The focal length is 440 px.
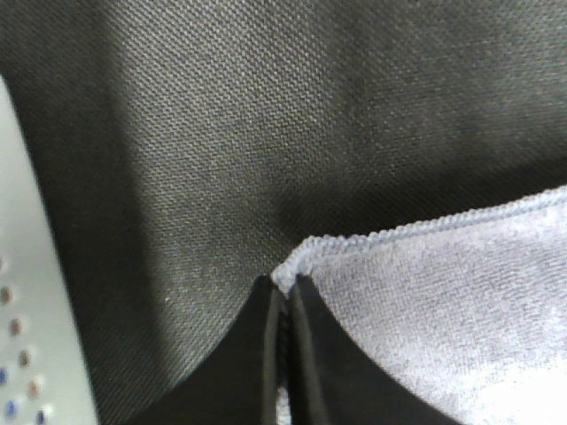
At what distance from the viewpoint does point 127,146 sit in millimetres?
161

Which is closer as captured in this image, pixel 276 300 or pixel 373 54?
pixel 276 300

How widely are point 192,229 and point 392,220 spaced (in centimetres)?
7.3

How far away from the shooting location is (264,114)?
154 mm

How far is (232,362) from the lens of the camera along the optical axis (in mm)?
76

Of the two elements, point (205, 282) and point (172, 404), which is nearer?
point (172, 404)

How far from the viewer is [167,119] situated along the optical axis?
0.16m

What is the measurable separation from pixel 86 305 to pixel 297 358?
0.12m

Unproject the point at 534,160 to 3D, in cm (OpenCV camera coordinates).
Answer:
(8.5, -1.1, 14.8)

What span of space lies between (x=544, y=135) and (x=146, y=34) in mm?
139

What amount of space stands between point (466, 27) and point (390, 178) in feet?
0.18

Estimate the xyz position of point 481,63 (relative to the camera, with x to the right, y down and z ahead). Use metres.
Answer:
(0.065, -0.043, 0.144)

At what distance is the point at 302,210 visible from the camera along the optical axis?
0.518 ft

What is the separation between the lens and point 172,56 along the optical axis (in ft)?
0.51

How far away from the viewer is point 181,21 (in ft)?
0.50

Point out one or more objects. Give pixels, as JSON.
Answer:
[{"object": "towel", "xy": [461, 311]}]

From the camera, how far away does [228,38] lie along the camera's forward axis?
0.496 feet

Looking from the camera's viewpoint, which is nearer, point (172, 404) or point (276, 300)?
point (172, 404)
